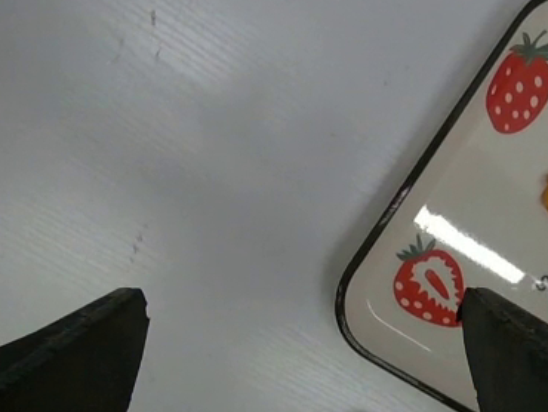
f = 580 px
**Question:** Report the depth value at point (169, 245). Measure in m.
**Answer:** 0.357 m

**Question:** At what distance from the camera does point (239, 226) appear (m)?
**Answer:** 0.357 m

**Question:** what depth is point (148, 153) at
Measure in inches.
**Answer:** 13.6 in

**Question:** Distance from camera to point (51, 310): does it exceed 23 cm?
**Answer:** Yep

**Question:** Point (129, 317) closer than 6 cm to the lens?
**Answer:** Nope

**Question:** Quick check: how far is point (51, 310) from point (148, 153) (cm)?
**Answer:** 11.3 cm

